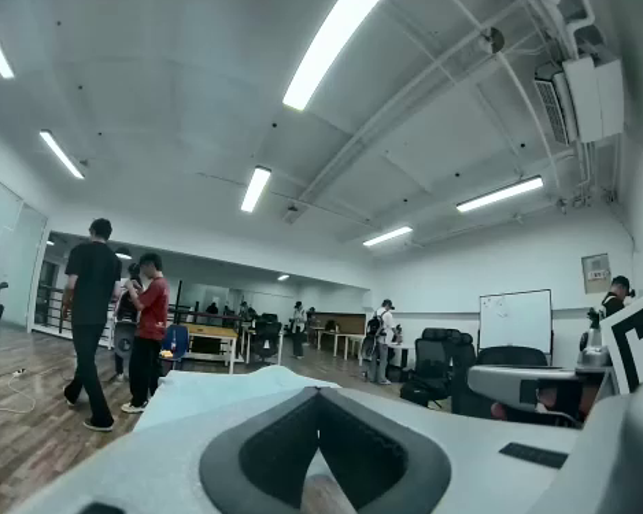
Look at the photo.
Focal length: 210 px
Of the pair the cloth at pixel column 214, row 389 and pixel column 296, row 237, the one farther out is pixel column 296, row 237.
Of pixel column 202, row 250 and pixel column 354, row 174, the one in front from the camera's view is pixel column 354, row 174.
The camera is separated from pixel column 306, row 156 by 3.10m.
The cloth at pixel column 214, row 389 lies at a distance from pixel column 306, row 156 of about 3.19m.
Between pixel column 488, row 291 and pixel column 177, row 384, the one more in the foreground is pixel column 177, row 384.
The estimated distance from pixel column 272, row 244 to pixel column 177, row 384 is 3.99m.
